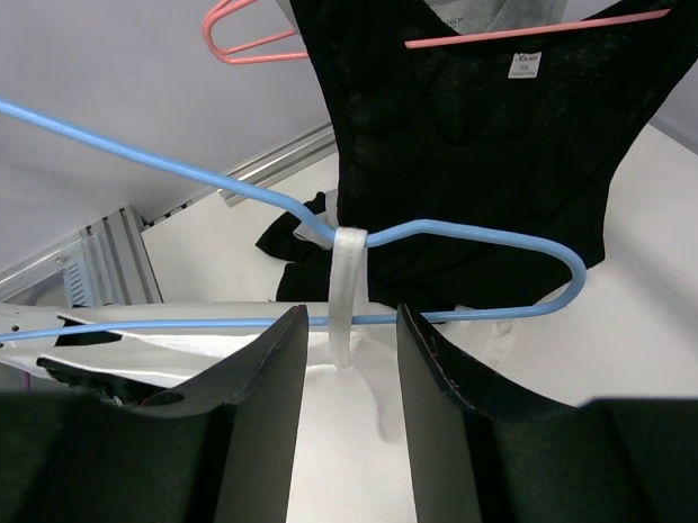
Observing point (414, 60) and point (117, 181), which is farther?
point (117, 181)

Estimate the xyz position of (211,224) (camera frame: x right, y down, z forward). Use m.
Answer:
(-0.208, -0.056, 0.663)

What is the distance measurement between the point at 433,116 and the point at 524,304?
26.3 centimetres

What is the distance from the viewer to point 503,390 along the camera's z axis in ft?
0.256

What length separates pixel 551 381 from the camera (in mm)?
458

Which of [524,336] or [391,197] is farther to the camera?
[524,336]

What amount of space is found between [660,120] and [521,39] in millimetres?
457

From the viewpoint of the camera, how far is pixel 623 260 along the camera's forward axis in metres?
0.512

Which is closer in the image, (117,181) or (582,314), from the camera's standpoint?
(582,314)

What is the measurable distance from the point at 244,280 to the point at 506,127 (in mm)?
389

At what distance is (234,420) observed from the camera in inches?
2.50

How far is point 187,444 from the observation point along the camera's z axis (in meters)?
0.048

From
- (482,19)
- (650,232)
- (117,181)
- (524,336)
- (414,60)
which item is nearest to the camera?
(414,60)

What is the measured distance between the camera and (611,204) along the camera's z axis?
55.5 cm

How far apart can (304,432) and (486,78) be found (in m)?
0.388

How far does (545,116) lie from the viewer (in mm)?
341

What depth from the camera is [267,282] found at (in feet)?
1.931

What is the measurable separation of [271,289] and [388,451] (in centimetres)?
25.1

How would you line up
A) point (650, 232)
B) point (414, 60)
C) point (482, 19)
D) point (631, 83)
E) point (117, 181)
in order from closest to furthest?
point (414, 60)
point (631, 83)
point (482, 19)
point (650, 232)
point (117, 181)

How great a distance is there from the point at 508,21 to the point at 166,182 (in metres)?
0.553

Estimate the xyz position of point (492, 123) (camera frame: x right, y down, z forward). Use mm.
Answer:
(113, -109, 345)

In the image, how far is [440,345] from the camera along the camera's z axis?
0.345 feet

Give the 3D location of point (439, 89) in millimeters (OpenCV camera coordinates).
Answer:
(65, -124, 315)
